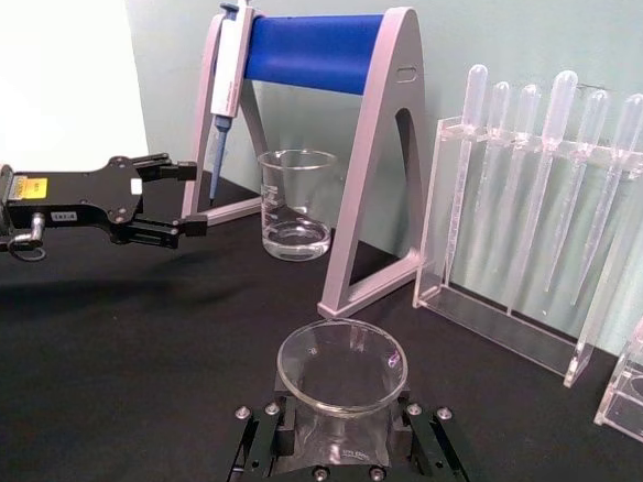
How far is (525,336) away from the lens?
1.267 ft

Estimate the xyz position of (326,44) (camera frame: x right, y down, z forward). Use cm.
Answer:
(0.5, -18.4, 40.2)

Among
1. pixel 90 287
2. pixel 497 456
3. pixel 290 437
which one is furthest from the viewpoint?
pixel 90 287

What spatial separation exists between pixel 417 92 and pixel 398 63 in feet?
0.13

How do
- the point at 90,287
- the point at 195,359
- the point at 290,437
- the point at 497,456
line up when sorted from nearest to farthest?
the point at 290,437
the point at 497,456
the point at 195,359
the point at 90,287

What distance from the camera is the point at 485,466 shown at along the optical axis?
0.921ft

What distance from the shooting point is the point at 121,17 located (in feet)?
2.99

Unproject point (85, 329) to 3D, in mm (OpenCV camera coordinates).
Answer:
(-215, 81, 392)

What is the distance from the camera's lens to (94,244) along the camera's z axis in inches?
21.40

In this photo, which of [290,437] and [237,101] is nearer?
[290,437]

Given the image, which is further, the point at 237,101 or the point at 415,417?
the point at 237,101

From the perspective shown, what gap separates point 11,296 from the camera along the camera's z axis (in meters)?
0.44

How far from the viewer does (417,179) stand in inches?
17.29

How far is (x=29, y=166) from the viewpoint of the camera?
35.46 inches

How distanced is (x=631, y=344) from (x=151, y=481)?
0.32 m

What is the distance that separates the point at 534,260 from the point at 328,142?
300 mm

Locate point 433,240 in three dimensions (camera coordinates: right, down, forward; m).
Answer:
(0.107, -0.001, 0.416)

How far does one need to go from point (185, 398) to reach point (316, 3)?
1.524ft

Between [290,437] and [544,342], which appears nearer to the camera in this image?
[290,437]

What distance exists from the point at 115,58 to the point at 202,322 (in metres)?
0.79

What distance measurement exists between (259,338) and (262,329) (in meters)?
0.01

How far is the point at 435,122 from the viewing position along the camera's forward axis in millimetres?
449

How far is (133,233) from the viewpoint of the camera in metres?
0.35
